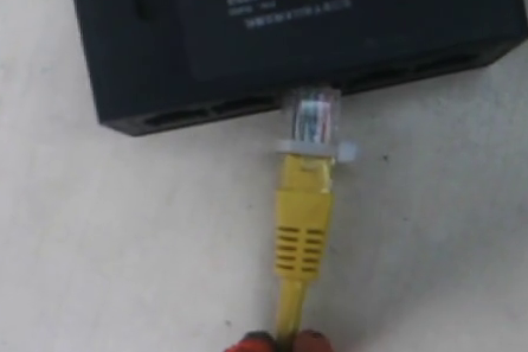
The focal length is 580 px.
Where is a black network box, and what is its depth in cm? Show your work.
Location: (192, 43)
Edge pixels: (84, 48), (512, 48)
Size in the image = 512 - 84 = 428 px
Real size ≈ 8.0 cm
Depth = focal length × real size / size in the image = 580 × 8.0 / 428 = 10.8 cm
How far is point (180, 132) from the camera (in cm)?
13.1
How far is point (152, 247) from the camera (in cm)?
13.2
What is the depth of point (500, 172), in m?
0.130
